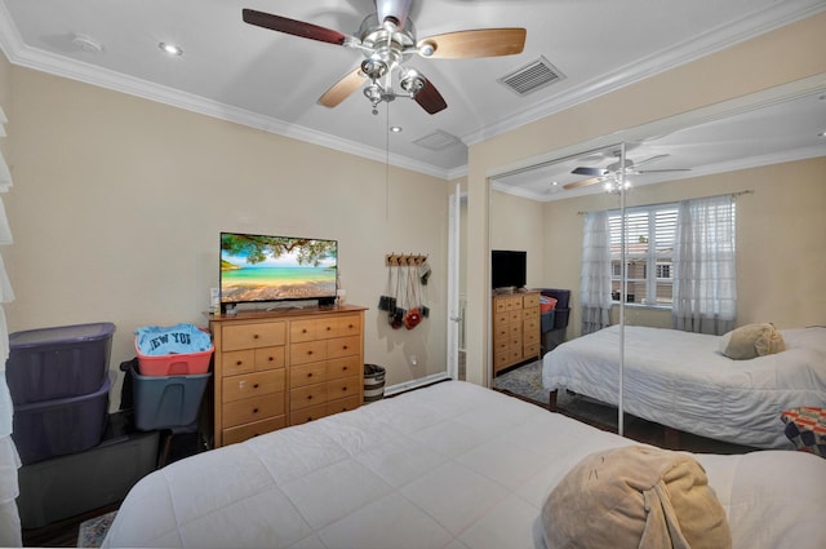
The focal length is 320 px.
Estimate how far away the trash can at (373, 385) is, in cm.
316.0
